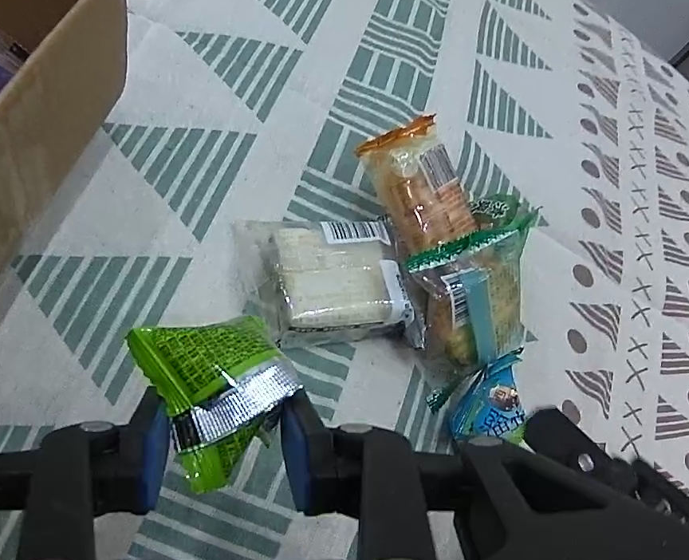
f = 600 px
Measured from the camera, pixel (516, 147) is 14.7 in away.
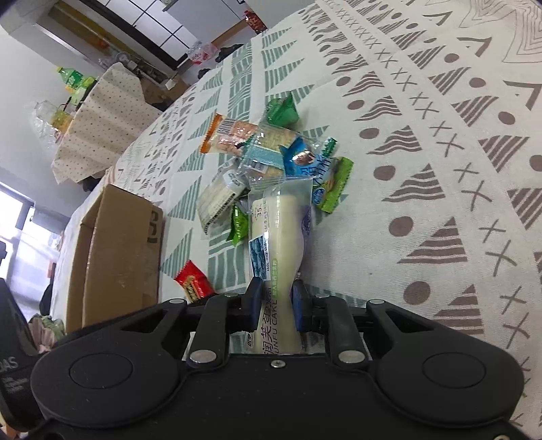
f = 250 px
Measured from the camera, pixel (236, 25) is 75.9 in away.
